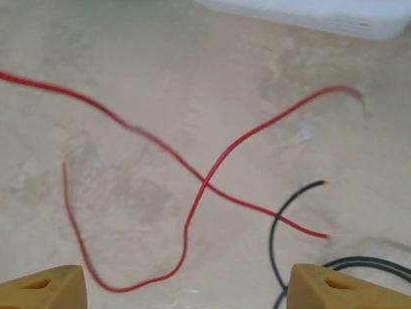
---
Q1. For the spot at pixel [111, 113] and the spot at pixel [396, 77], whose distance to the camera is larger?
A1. the spot at pixel [111, 113]

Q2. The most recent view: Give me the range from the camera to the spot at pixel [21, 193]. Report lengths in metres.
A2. approximately 0.460 m

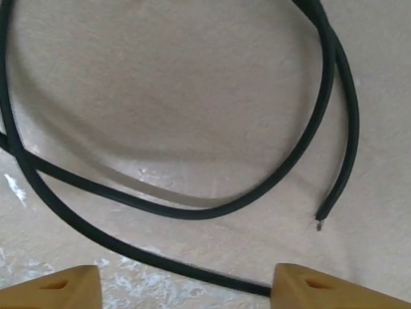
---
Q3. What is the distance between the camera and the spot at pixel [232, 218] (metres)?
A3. approximately 0.132 m

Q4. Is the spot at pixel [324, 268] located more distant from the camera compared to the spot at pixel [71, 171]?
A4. yes

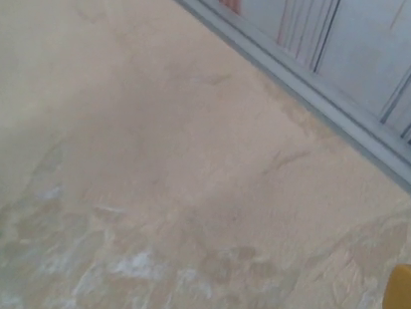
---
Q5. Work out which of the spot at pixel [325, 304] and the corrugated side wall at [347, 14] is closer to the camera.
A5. the spot at pixel [325, 304]

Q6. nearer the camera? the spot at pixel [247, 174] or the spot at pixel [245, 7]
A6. the spot at pixel [247, 174]

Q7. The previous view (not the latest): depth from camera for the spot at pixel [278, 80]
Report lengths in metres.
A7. approximately 0.115 m

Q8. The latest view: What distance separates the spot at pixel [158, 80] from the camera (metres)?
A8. approximately 0.288 m

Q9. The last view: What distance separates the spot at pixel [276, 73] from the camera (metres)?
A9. approximately 0.320 m

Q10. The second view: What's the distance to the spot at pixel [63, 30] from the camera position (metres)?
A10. approximately 0.098 m

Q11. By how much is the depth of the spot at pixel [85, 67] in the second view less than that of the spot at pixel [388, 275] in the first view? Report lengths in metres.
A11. 0.185 m

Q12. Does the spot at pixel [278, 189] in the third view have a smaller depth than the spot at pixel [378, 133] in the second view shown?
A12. no

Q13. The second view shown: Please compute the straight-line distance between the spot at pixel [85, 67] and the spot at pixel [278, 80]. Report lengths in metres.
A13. approximately 0.055 m

